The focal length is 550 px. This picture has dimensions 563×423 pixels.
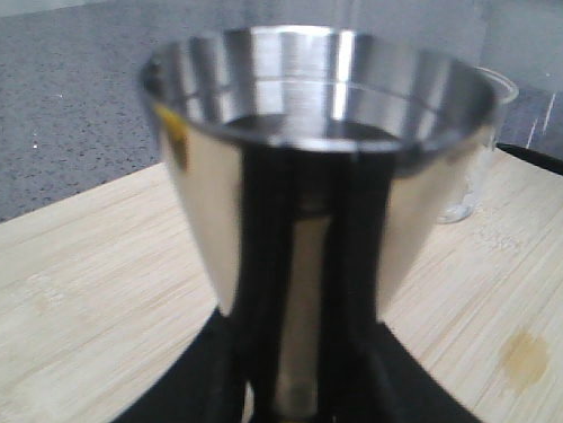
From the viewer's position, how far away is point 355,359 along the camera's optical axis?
94mm

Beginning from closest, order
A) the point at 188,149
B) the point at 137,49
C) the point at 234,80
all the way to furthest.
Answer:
the point at 188,149, the point at 234,80, the point at 137,49

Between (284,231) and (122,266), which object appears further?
(122,266)

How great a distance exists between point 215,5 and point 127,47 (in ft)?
0.581

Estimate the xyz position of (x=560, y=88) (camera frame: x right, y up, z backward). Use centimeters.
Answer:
(23.6, 10.4, -46.3)

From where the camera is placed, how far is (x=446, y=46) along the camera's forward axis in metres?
0.540

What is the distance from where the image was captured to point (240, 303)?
8.5 cm

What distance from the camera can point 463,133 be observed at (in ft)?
0.312

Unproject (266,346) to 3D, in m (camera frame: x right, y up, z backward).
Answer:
(-0.002, -0.021, -0.090)

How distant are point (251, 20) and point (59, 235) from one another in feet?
1.310

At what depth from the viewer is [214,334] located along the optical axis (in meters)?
0.097

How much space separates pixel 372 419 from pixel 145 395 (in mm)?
34

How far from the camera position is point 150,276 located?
20.8 cm

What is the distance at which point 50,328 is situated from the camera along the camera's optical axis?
182 millimetres

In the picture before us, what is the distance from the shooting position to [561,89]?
460 mm

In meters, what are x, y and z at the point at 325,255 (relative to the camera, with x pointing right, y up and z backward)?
(0.006, -0.006, -0.073)

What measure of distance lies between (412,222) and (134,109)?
12.52 inches

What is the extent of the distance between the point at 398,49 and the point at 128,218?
0.158m

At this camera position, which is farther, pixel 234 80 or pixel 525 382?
pixel 525 382

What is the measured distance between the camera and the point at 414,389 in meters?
0.083

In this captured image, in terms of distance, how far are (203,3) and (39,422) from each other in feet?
1.732

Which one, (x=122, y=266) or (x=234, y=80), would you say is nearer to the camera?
(x=234, y=80)

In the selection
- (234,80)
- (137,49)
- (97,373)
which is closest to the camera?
(234,80)
